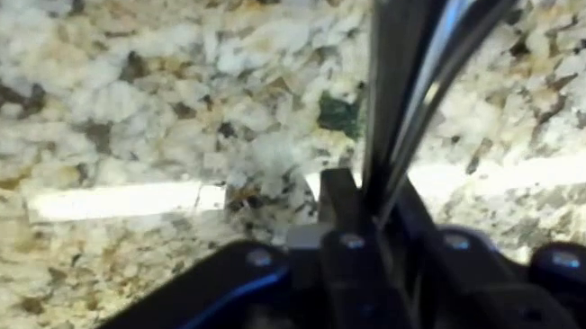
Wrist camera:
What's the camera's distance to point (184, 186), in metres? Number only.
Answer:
0.217
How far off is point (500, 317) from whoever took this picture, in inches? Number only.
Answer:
3.9
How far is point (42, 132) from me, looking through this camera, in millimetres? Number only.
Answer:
194
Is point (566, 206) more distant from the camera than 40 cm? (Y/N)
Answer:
N
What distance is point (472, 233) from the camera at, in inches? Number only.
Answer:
5.2
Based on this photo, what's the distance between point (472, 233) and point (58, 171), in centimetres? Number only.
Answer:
13.0
